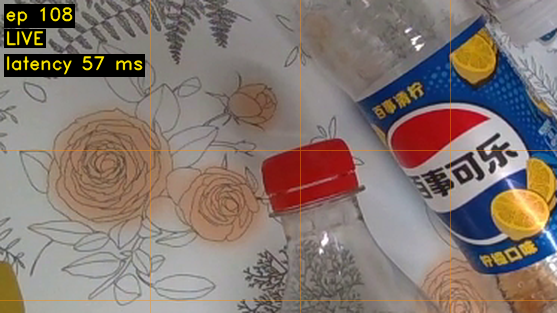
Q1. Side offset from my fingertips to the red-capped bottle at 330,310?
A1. 0.8 centimeters to the right.

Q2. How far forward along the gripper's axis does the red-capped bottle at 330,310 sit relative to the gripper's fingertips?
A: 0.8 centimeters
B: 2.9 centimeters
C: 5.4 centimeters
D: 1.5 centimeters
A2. C: 5.4 centimeters

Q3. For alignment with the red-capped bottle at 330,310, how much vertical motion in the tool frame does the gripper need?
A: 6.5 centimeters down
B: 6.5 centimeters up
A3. A: 6.5 centimeters down

